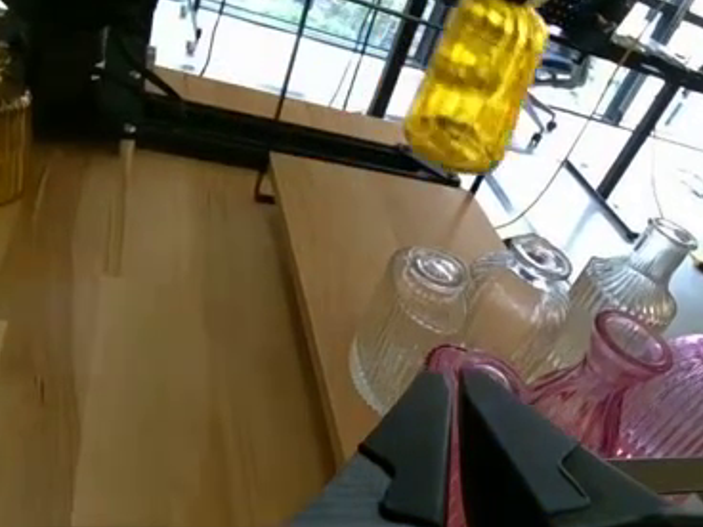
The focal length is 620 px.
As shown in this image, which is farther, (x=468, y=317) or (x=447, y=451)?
(x=468, y=317)

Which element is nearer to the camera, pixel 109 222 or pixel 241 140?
pixel 109 222

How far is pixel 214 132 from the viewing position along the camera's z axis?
22.84 inches

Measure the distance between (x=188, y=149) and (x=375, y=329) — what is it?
30.5 cm

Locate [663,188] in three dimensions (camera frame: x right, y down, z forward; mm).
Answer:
(1962, -474, 3771)

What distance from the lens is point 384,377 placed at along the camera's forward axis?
32.9cm

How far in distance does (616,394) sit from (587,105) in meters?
3.81

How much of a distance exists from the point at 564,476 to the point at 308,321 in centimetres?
31.7

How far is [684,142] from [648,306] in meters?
4.57

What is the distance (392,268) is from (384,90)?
8.423 feet

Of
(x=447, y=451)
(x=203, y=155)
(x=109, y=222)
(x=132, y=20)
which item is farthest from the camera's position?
(x=203, y=155)

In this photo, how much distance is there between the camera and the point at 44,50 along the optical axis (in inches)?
18.97

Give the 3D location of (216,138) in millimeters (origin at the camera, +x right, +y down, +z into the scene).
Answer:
(-120, -112, 573)

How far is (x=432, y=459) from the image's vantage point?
0.228ft

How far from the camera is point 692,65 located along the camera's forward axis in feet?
8.57

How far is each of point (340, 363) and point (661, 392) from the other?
0.17 m

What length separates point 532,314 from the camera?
31.4 centimetres

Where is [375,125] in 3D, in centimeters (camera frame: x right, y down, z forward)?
(2.9, -15.9, 72.2)

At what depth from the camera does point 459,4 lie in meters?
0.32

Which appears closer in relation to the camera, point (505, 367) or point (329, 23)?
point (505, 367)

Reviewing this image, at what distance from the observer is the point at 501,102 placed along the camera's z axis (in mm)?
336

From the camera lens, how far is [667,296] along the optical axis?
345mm

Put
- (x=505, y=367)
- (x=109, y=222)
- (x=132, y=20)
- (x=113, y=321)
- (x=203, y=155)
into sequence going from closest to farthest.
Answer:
(x=505, y=367), (x=113, y=321), (x=109, y=222), (x=132, y=20), (x=203, y=155)
